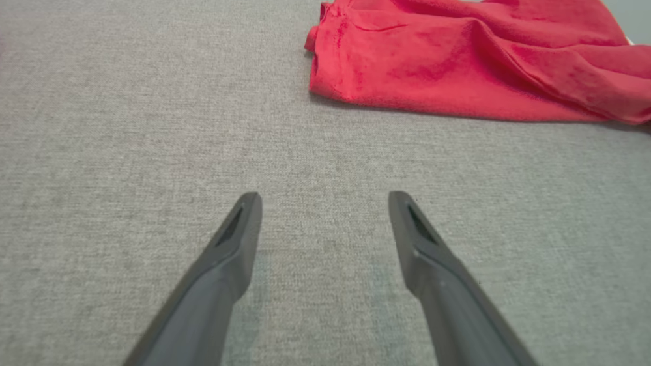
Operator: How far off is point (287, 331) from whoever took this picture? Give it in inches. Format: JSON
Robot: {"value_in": 4.4}
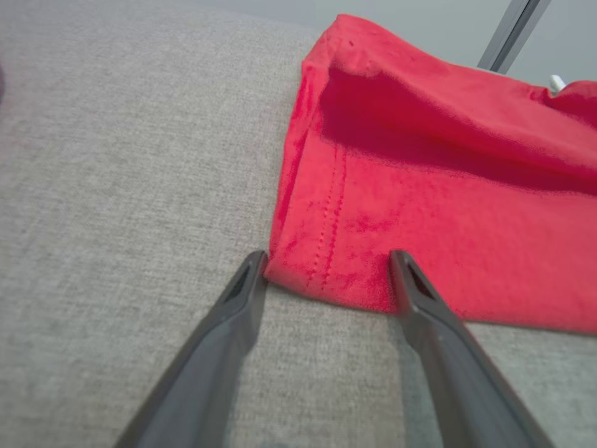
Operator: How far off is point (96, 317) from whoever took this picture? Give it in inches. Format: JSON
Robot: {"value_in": 3.5}
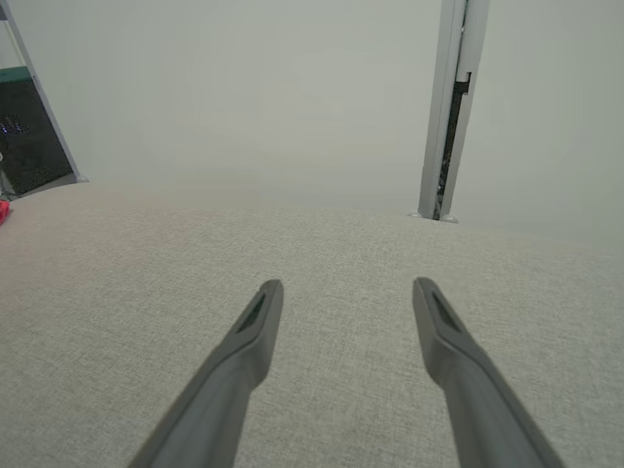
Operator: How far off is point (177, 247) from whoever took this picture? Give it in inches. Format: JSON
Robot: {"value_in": 13.2}
